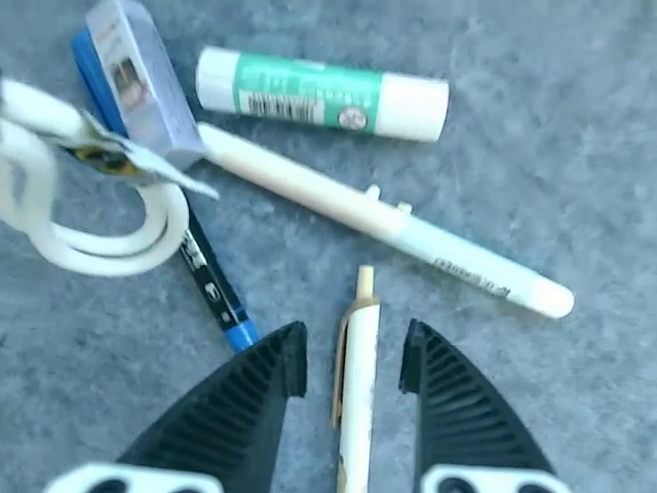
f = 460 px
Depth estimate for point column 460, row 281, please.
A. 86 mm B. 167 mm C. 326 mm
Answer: B
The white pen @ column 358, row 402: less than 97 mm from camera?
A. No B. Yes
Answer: A
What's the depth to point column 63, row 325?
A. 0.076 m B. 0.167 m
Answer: B
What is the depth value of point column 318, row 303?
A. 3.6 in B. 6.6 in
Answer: B
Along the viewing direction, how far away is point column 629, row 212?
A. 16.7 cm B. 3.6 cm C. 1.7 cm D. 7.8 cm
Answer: A
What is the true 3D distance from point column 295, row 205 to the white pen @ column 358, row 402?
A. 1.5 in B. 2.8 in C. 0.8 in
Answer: B
